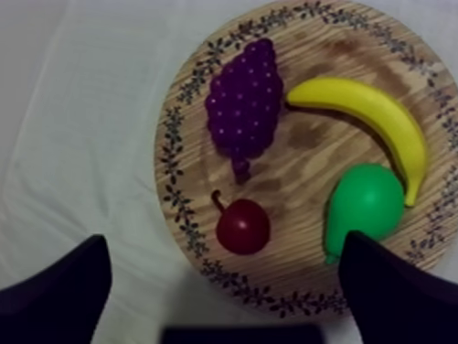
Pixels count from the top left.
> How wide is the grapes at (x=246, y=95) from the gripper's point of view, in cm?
6.8 cm
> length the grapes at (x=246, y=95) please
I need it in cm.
12.7 cm
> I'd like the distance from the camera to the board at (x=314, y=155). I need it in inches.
13.2 in
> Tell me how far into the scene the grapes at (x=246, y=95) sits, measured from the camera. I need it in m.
0.308 m
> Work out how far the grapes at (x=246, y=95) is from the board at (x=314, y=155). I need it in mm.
90 mm
